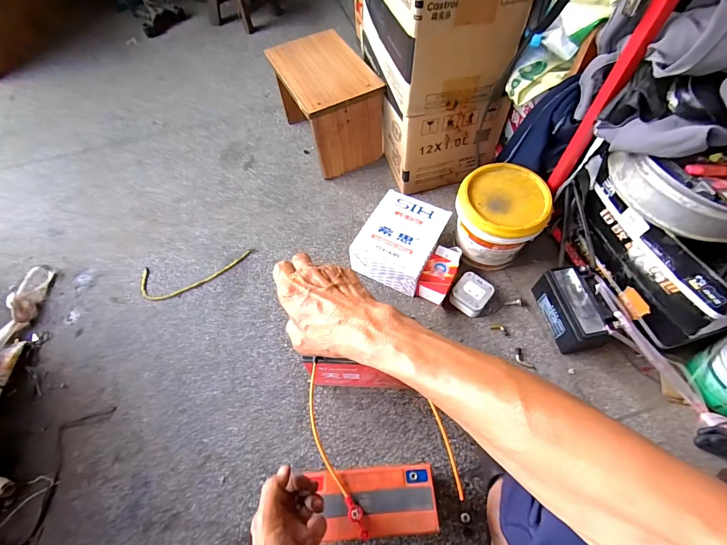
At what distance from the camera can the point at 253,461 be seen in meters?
0.621

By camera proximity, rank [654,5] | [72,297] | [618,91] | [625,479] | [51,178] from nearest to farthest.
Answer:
[625,479], [654,5], [618,91], [72,297], [51,178]

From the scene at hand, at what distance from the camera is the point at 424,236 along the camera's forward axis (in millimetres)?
737

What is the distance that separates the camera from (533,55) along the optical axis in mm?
642

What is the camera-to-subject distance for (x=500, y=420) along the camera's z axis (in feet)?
0.665

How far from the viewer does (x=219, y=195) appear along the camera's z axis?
3.083 ft

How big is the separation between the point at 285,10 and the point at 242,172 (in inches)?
33.27

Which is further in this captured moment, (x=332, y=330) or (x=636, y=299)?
(x=636, y=299)

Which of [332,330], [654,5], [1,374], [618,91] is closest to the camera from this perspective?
[332,330]

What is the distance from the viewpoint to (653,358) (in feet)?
2.023

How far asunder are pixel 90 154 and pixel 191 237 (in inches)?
18.74

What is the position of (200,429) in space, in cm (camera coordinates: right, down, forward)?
(-30.5, 29.5, 65.5)

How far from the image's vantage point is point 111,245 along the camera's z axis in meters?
0.872

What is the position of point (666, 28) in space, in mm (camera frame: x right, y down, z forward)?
(386, -311, 446)

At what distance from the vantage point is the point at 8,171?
1.005 metres

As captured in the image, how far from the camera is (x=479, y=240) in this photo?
70.8cm

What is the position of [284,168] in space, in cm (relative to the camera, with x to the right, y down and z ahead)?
(-22.1, -29.1, 97.7)

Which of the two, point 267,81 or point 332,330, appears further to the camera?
point 267,81

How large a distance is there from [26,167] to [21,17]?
77.0 cm

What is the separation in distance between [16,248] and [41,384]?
1.334ft

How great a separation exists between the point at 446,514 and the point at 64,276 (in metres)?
0.973

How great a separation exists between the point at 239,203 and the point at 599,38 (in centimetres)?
81.2

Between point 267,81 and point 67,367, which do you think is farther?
point 267,81
